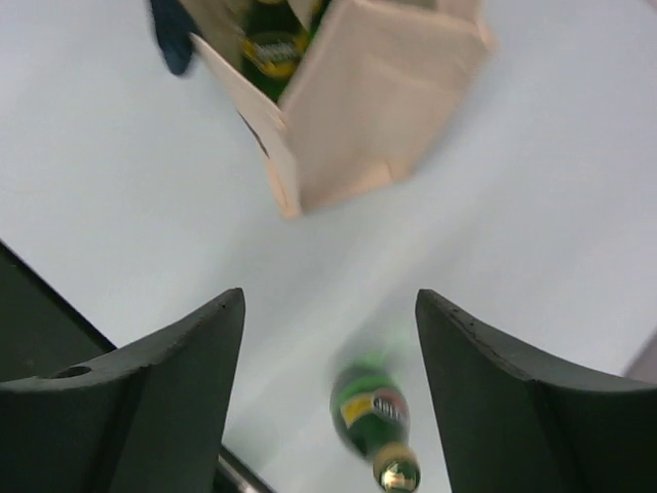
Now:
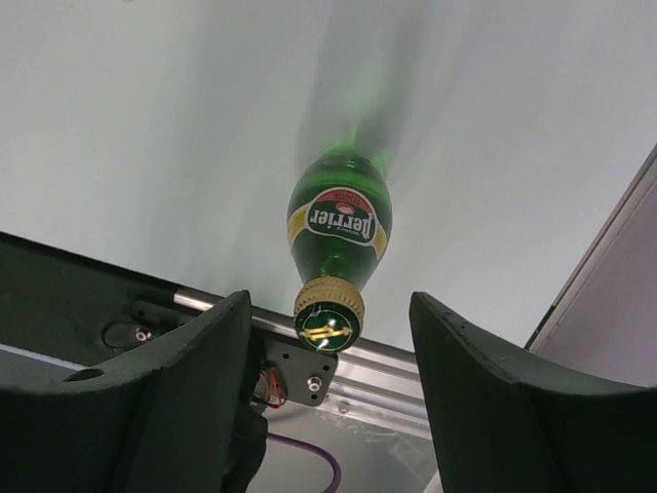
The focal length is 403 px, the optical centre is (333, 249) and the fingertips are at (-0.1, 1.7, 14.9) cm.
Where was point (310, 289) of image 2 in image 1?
[383, 452]
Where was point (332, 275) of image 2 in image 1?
[393, 441]
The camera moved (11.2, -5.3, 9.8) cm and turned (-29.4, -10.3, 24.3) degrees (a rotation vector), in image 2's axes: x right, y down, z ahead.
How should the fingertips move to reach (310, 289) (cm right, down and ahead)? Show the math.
Match in image 1: (383, 452)
Lens distortion: small
Without the rotation = (383, 452) rotated by (29.4, 10.3, -24.3) degrees = (484, 189)
Parallax in x = 484 - 310 = 174 px
Pixels from centre = 484 - 333 = 151 px
Depth = (focal length × move right - pixels from centre × move ahead) / parallax = (403 × 11.2 - 151 × 9.8) / 174 = (4513.6 - 1479.8) / 174 = 3033.8 / 174 = 17.4 cm
Right of the camera = (x - centre x) × depth / focal length = (310 - 333) × 17.4 / 403 = -1.0 cm
Down from the camera = (y - centre y) × depth / focal length = (289 - 249) × 17.4 / 403 = 1.7 cm
Offset = (right, down, depth) - fingertips = (-1.0, 1.7, 17.4) - (-0.1, 1.7, 14.9) = (-0.9, 0.0, 2.5) cm
Between the fingers? no
